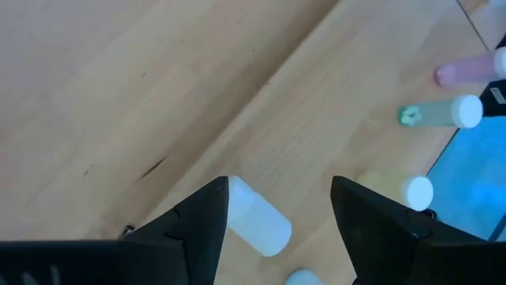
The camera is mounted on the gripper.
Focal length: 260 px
<question>If the camera rolled a full turn around its lens axis, which side of the image would the cap at (466, 105) be on, left or right?</question>
<answer>right</answer>
<question>Placing cropped thumbnails of the white bottle at (258, 224) and the cap at (466, 105) side by side in their original left-to-right order, which would be at the right end, the cap at (466, 105) or the white bottle at (258, 224)?</question>
<answer>the cap</answer>
